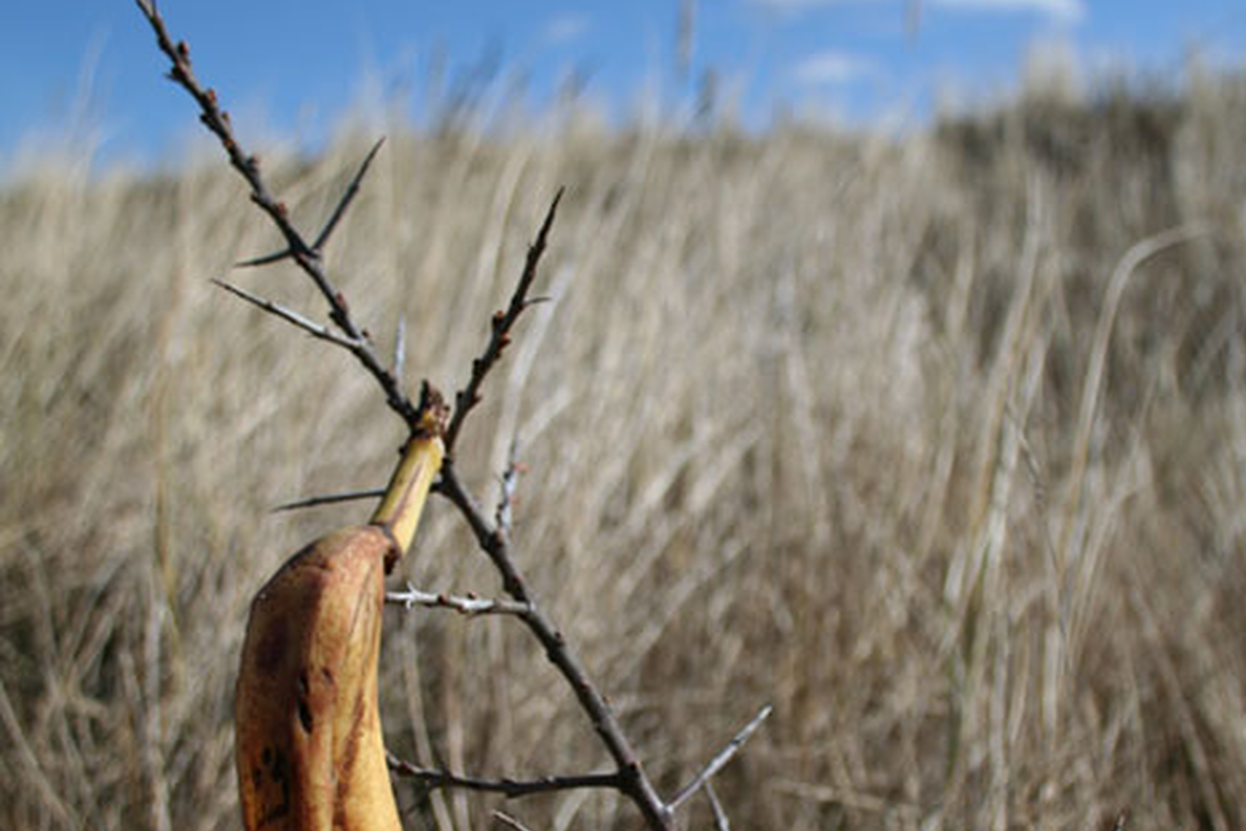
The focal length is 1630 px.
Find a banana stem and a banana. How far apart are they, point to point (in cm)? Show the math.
Banana stem: at (413, 475), depth ≈ 40.9 cm
Banana: at (347, 802), depth ≈ 39.3 cm
Difference in the image plane ≈ 8.1 cm
Depth difference = 40.9 - 39.3 = 1.6 cm
Distance = √(difference in the image plane² + depth difference²) = √(8.1² + 1.6²) = 8.3 cm
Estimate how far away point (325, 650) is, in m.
0.38
